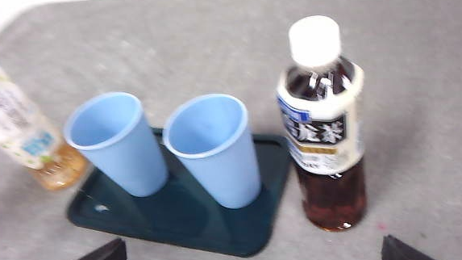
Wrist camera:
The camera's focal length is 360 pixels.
### Would a person facing the camera need to reach to their left to get the dark bottle at (324,122)?
Yes

### Which side of the frame should the arm head for if it wants to avoid the dark bottle at (324,122): left or right?
Left

